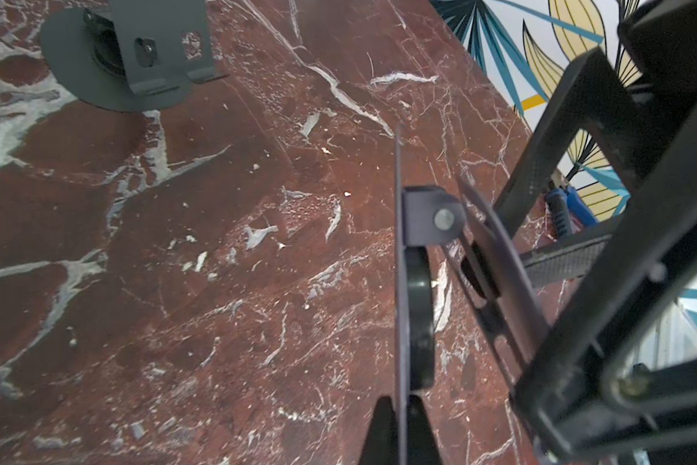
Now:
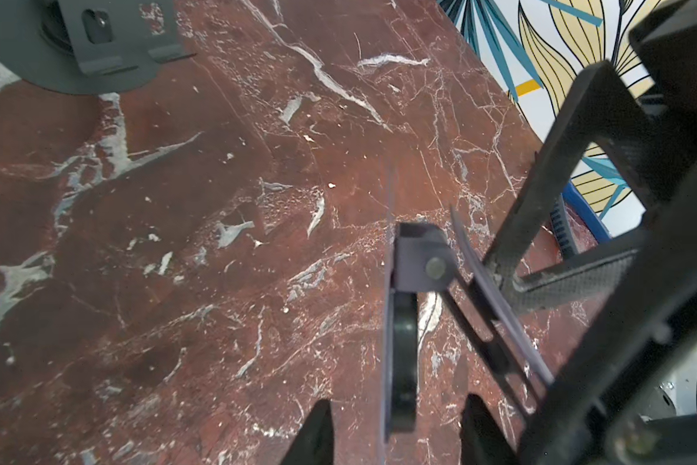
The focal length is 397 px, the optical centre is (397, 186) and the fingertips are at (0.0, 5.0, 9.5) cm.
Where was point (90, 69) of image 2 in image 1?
[140, 90]
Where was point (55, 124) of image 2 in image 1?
[106, 138]
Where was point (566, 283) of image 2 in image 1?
[555, 262]
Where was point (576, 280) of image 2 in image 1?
[564, 260]
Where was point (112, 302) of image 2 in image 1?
[156, 295]
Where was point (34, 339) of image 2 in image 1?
[92, 325]
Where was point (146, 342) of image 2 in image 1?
[185, 330]
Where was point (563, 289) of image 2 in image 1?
[552, 268]
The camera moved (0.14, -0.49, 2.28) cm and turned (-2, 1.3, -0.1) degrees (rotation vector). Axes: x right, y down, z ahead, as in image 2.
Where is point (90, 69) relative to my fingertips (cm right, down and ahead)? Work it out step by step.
Match in image 1: (140, 90)
Lens distortion: small
With the camera's turn undone = (140, 90) rotated by (2, -1.3, 0.1) degrees = (125, 73)
Disparity in x = 125 − 90 = 35 px
Pixels from centre = 125 − 397 = -272 px
Depth = (focal length × move right − pixels from centre × move ahead) / disparity = (397 × 0.14 − (-272) × 2.28) / 35 = (55.58 − (-620.16)) / 35 = 675.74 / 35 = 19.3 cm
Right of the camera ≈ -14.9 cm
Down from the camera ≈ -5.3 cm
From the fingertips = (right, down, depth) − fingertips = (-14.9, -5.3, 19.3) − (0.0, 5.0, 9.5) = (-14.9, -10.3, 9.8) cm
Between the fingers? no
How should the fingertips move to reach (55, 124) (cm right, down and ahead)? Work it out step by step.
Match in image 1: (106, 138)
Lens distortion: small
With the camera's turn undone = (106, 138) rotated by (2, -1.3, 0.1) degrees = (91, 122)
Disparity in x = 91 − 55 = 36 px
Pixels from centre = 91 − 397 = -306 px
Depth = (focal length × move right − pixels from centre × move ahead) / disparity = (397 × 0.14 − (-306) × 2.28) / 36 = (55.58 − (-697.68)) / 36 = 753.26 / 36 = 20.9 cm
Right of the camera ≈ -18.1 cm
Down from the camera ≈ -3.1 cm
From the fingertips = (right, down, depth) − fingertips = (-18.1, -3.1, 20.9) − (0.0, 5.0, 9.5) = (-18.1, -8.1, 11.4) cm
Between the fingers? no
